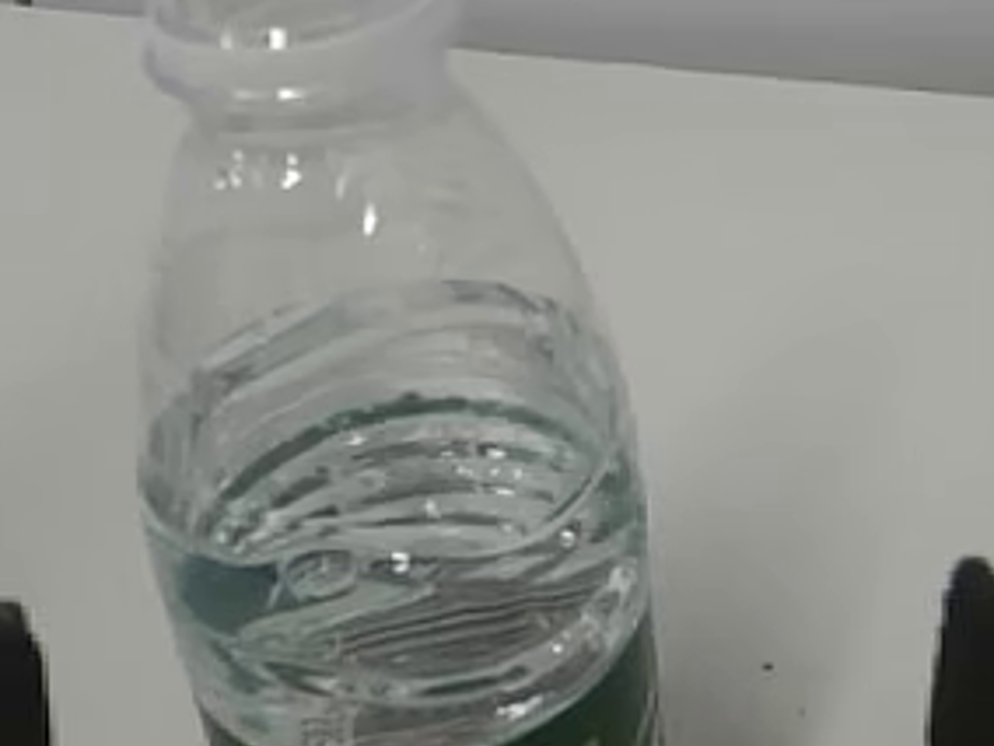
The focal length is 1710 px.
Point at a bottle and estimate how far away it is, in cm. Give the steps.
Location: (393, 502)
Endpoints: (144, 520), (632, 447)
Span in pixels = sqrt((632 - 144)^2 + (520 - 447)^2) = 493 px
Actual span: about 5.9 cm
Distance from the camera = focal length * actual span / span in pixels = 1710 * 5.9 / 493 = 20.5 cm
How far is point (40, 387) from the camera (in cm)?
41.7
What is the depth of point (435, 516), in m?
0.19
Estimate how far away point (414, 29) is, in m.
0.17
